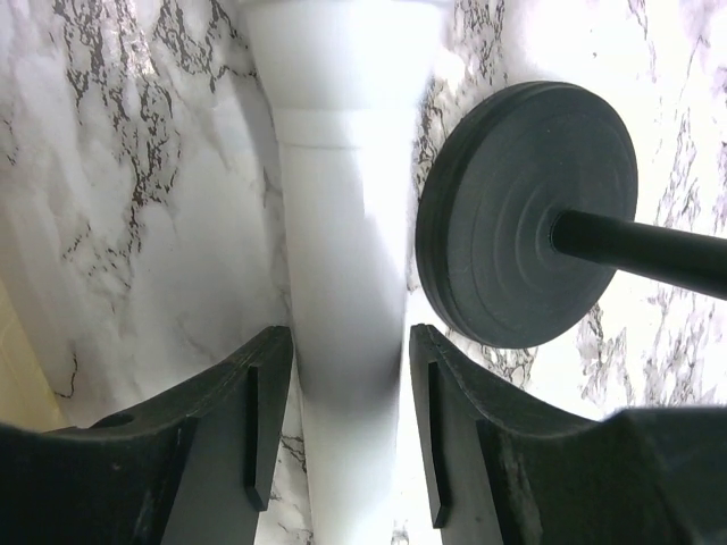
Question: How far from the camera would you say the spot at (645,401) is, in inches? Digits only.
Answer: 11.3

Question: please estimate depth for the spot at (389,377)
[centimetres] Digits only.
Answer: 14.2

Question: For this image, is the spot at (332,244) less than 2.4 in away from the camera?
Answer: No.

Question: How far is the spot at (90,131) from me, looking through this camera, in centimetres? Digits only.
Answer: 11.3

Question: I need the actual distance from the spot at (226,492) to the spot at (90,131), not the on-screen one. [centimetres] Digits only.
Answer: 9.5

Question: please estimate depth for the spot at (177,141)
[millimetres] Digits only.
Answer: 123

